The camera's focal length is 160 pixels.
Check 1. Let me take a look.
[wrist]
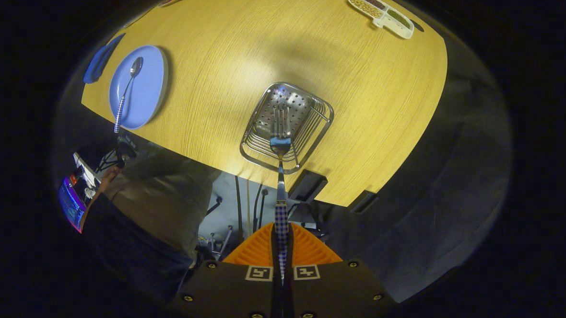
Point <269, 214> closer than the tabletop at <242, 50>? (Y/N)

N

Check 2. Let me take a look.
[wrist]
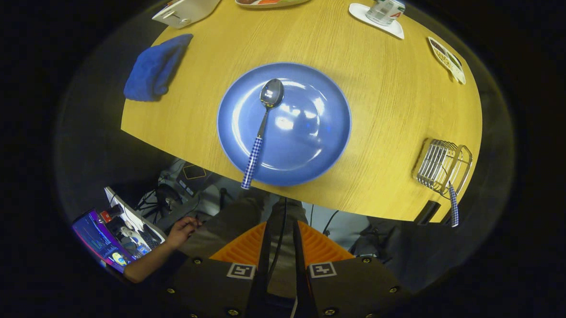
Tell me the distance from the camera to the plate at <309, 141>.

245 millimetres

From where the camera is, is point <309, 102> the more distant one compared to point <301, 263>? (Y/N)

Y

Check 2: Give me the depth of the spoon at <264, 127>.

242 millimetres

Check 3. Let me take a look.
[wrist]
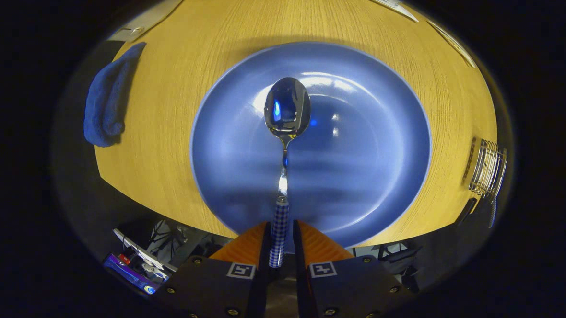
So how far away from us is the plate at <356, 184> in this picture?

138 millimetres

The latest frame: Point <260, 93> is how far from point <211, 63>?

78 millimetres

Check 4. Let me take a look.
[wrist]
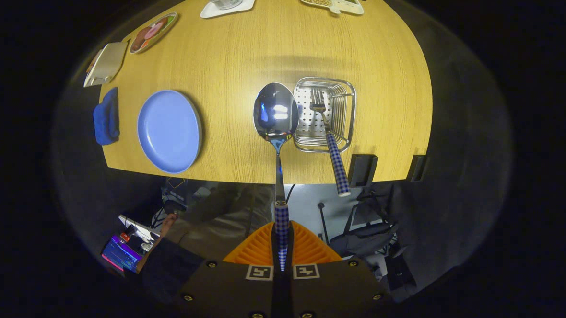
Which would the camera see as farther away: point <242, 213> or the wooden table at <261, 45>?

Point <242, 213>

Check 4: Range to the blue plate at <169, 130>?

290 millimetres

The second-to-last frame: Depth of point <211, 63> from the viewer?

126 millimetres

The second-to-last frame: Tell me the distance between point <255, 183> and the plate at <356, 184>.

97 millimetres

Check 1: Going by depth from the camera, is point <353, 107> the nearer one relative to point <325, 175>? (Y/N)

Y

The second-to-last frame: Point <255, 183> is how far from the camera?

146 millimetres

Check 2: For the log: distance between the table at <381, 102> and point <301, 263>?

286 millimetres

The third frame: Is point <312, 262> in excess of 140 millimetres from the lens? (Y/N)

N

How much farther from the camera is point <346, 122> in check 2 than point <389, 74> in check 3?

128 millimetres

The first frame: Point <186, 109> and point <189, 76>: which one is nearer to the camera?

Point <189, 76>

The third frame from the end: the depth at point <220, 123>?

235 millimetres

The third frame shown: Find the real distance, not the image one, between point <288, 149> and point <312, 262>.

102 millimetres

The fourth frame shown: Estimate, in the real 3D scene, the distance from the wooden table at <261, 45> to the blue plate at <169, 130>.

286 millimetres

